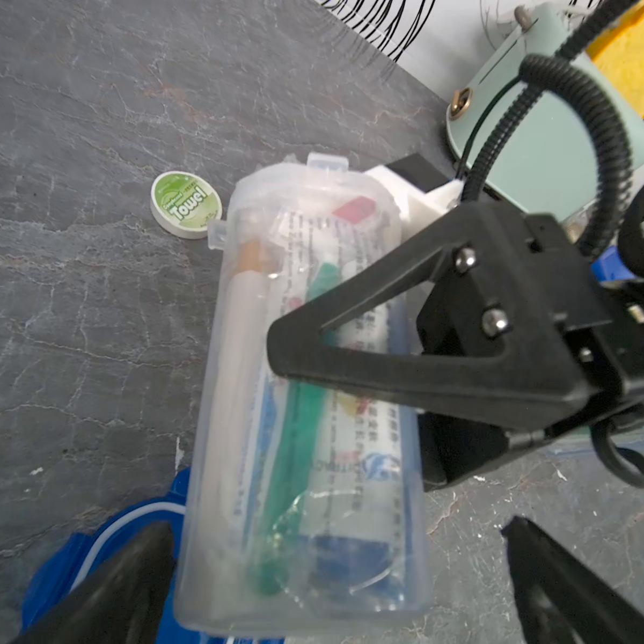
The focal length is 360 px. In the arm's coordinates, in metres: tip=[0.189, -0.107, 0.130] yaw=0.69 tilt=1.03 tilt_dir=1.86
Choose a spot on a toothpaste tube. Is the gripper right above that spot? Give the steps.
Toothpaste tube: pixel (355, 450)
Where the gripper would land: (336, 529)
Error right in the image ≈ 0.000 m
Error up in the image ≈ 0.018 m
Image right, in the arm's axes = (cos(yaw), sin(yaw)) = (cos(0.69), sin(0.69)) = (0.771, 0.637)
Image up, in the arm's axes = (-sin(yaw), cos(yaw)) = (-0.637, 0.771)
Move = error right × image right + error up × image up = 0.000 × (0.771, 0.637) + 0.018 × (-0.637, 0.771) = (-0.011, 0.014) m
Target = tip + move = (0.189, -0.107) + (-0.011, 0.014) = (0.178, -0.093) m
Distance to move = √((-0.011)² + 0.014²) = 0.018 m
Lined up (within 0.02 m)? 0.018 < 0.02, so yes
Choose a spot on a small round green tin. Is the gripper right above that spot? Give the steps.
Small round green tin: pixel (186, 204)
Where the gripper would land: (336, 529)
Error right in the image ≈ -0.042 m
Error up in the image ≈ 0.180 m
Image right, in the arm's axes = (cos(yaw), sin(yaw)) = (cos(0.69), sin(0.69)) = (0.771, 0.637)
Image up, in the arm's axes = (-sin(yaw), cos(yaw)) = (-0.637, 0.771)
Move = error right × image right + error up × image up = -0.042 × (0.771, 0.637) + 0.180 × (-0.637, 0.771) = (-0.147, 0.112) m
Target = tip + move = (0.189, -0.107) + (-0.147, 0.112) = (0.042, 0.005) m
Distance to move = √((-0.147)² + 0.112²) = 0.185 m
Lined up (within 0.02 m)? 0.185 ≥ 0.02, so no
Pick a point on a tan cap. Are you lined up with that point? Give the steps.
Tan cap: pixel (254, 256)
Where the gripper would land: (336, 529)
Error right in the image ≈ -0.027 m
Error up in the image ≈ 0.078 m
Image right, in the arm's axes = (cos(yaw), sin(yaw)) = (cos(0.69), sin(0.69)) = (0.771, 0.637)
Image up, in the arm's axes = (-sin(yaw), cos(yaw)) = (-0.637, 0.771)
Move = error right × image right + error up × image up = -0.027 × (0.771, 0.637) + 0.078 × (-0.637, 0.771) = (-0.071, 0.043) m
Target = tip + move = (0.189, -0.107) + (-0.071, 0.043) = (0.118, -0.064) m
Distance to move = √((-0.071)² + 0.043²) = 0.083 m
Lined up (within 0.02 m)? 0.083 ≥ 0.02, so no
